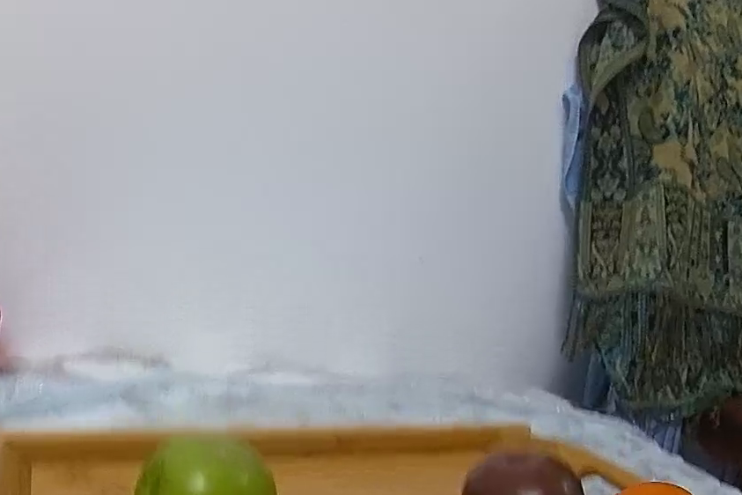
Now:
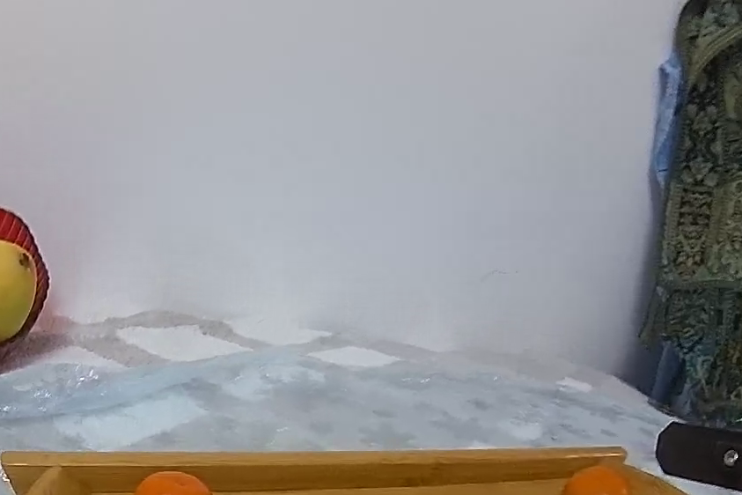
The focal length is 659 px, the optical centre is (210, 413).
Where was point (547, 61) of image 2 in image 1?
[452, 100]
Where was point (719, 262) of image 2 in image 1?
[630, 268]
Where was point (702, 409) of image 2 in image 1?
[627, 407]
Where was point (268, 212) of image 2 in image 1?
[199, 255]
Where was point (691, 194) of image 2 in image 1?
[601, 210]
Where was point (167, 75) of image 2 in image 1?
[104, 133]
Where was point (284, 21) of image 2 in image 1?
[207, 80]
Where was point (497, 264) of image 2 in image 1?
[417, 292]
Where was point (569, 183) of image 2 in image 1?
[481, 212]
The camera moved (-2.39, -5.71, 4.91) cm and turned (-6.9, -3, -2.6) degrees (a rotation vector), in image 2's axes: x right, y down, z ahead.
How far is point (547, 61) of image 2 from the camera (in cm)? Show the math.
Same point in image 1: (452, 100)
Lens distortion: too large to triangulate
Depth by eye ≈ 56.5 cm
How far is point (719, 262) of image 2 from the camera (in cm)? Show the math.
Same point in image 1: (630, 268)
Lens distortion: too large to triangulate
Depth by eye ≈ 55.8 cm
